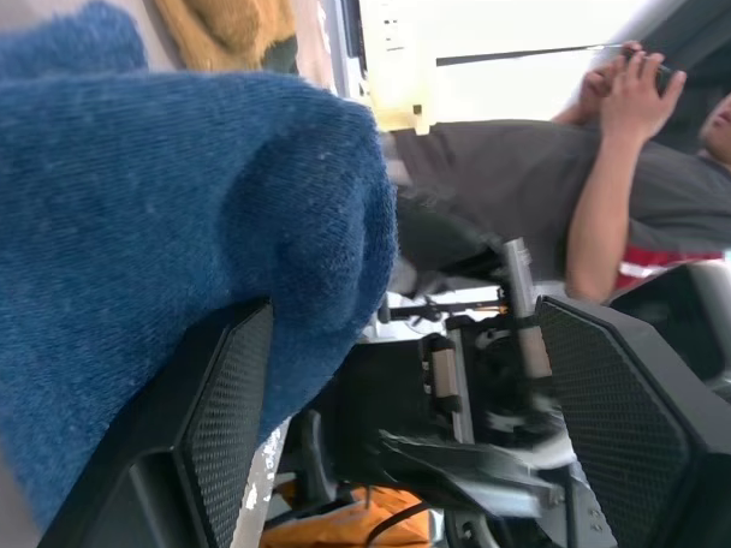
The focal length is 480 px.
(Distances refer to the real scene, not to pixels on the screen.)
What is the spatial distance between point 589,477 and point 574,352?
0.87 inches

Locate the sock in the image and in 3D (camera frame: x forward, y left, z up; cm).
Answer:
(155, 221), at (7.3, 3.3, 0.8)

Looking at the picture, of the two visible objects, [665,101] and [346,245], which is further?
[665,101]

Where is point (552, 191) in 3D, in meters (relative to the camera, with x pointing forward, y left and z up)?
(0.924, -0.368, 0.162)

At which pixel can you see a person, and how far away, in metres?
[599, 188], 0.881 metres

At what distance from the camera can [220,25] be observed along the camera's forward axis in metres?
0.157

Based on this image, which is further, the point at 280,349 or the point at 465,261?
the point at 465,261

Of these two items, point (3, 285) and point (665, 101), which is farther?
point (665, 101)

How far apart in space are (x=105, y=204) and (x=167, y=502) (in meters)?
0.042

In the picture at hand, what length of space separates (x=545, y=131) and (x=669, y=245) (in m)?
0.322

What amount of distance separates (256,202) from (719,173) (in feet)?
3.666

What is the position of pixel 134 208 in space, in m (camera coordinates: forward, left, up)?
(0.070, 0.034, 0.010)

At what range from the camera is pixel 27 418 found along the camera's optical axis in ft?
0.222

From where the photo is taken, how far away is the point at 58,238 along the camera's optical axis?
64mm

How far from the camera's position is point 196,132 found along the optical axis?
72 millimetres

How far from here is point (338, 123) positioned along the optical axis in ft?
0.291

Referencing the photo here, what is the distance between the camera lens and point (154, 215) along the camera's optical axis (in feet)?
0.238

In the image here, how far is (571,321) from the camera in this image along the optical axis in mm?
90

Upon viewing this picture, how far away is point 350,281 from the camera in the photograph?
0.102 metres
